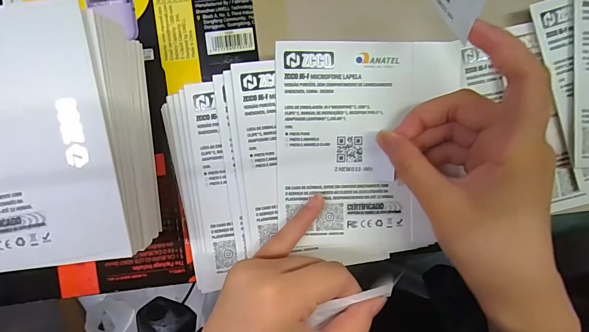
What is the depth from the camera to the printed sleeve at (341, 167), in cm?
20.7
